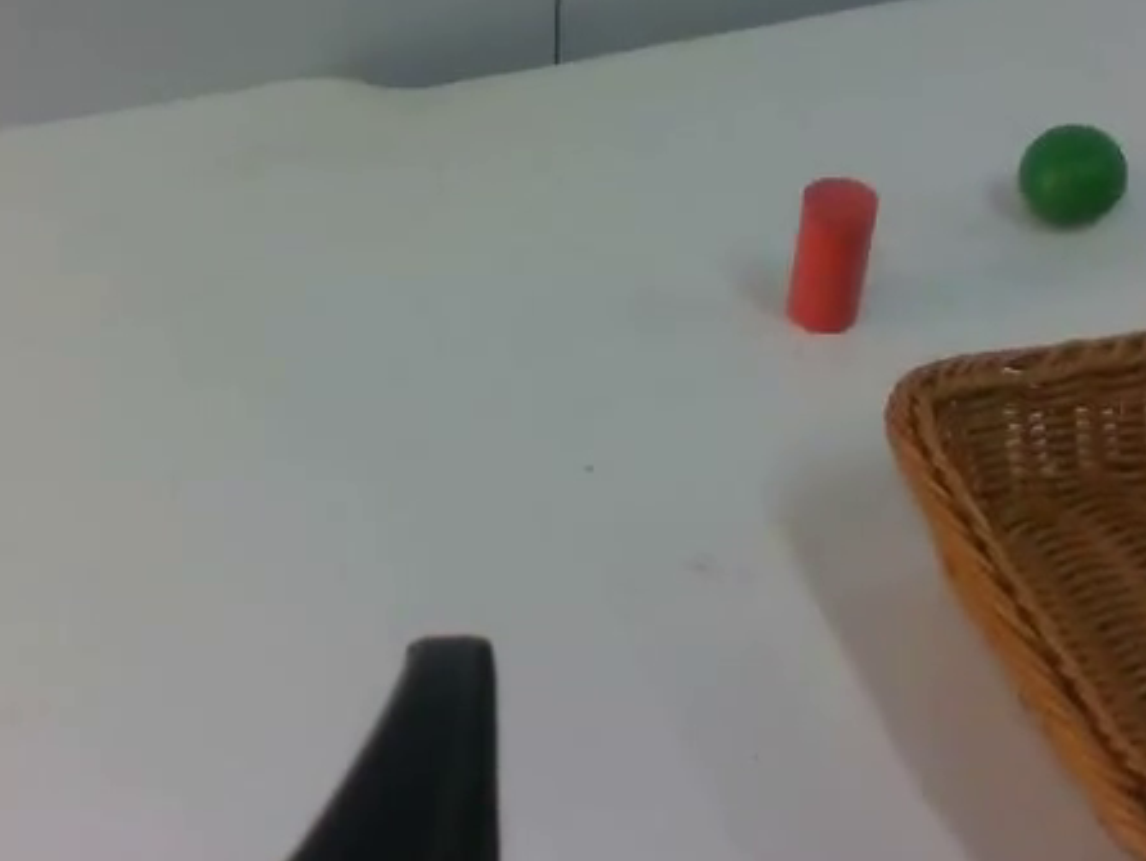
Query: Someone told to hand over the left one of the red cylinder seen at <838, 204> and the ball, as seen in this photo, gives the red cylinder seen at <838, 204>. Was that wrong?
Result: no
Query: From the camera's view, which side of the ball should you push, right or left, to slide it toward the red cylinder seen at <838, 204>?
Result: right
